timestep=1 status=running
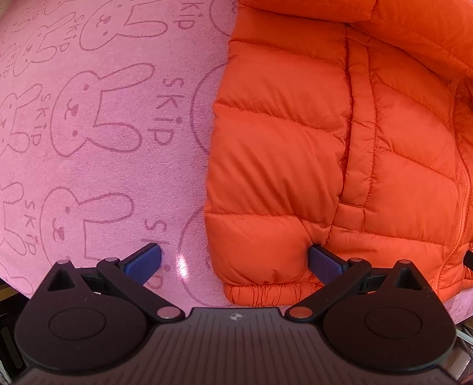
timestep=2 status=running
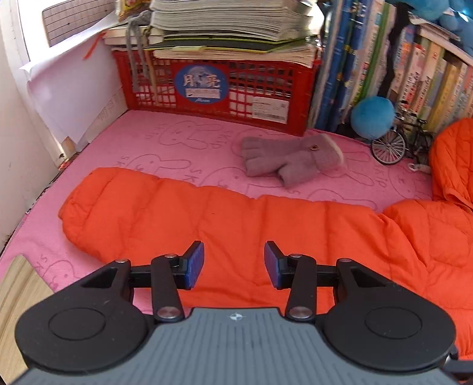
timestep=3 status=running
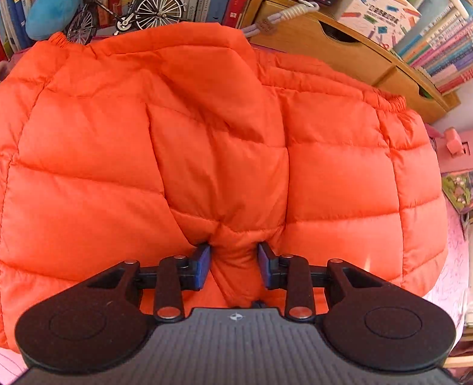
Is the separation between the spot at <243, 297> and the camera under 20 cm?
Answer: Yes
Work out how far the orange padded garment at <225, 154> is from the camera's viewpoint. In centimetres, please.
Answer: 13.0
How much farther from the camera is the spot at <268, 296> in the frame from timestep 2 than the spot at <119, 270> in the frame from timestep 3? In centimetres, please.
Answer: 8.0
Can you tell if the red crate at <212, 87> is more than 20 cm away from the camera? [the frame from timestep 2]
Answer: Yes
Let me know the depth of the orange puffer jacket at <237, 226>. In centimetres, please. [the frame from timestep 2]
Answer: 21.0
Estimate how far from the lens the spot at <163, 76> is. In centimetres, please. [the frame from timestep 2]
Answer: 35.7
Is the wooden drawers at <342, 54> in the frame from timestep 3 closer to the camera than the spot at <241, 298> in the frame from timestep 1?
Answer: No
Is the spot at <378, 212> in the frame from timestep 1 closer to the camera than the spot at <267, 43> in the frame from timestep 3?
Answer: Yes
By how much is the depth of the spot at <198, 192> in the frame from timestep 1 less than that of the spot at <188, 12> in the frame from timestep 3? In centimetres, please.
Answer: 6.3
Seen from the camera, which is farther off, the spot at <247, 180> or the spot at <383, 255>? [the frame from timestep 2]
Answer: spot at <247, 180>
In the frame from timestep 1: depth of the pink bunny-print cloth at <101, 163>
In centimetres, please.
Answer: 15.6
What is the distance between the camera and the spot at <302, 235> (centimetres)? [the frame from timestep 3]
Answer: 14.4
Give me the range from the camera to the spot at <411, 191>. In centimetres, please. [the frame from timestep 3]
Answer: 14.4
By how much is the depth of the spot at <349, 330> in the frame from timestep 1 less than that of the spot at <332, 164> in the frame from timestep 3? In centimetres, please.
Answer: 9.7
